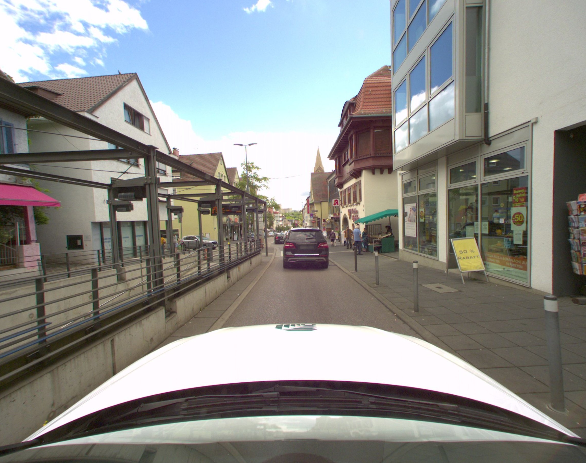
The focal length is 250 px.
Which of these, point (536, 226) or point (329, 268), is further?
point (329, 268)

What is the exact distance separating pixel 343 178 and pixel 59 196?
2092 cm

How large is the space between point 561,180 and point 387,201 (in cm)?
1268

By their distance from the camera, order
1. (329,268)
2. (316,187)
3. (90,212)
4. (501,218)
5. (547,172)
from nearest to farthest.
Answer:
1. (547,172)
2. (501,218)
3. (329,268)
4. (90,212)
5. (316,187)

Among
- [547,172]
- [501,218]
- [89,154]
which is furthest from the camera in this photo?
[501,218]

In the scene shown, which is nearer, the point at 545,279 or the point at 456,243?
the point at 545,279

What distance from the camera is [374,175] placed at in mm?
17195

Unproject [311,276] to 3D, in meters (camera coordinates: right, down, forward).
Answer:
(0.63, 1.50, 8.30)

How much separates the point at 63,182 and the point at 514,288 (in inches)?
397

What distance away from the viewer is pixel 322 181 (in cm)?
5571

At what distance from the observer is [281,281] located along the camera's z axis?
25.3 ft

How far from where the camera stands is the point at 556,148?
4.62 meters

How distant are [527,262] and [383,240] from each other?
9635 millimetres

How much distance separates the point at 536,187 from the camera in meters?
4.93

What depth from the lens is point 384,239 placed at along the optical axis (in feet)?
48.5

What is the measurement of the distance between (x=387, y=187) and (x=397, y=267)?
9.42m

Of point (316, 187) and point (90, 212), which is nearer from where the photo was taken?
point (90, 212)

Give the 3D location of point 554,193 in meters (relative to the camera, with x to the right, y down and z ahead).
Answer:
(4.92, -0.71, 4.66)

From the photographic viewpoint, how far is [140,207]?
18286 mm

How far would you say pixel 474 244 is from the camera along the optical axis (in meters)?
6.55

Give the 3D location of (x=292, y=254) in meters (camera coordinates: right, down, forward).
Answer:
(-0.02, 0.88, 9.65)

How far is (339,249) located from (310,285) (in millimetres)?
12808

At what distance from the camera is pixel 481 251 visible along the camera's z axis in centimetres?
661
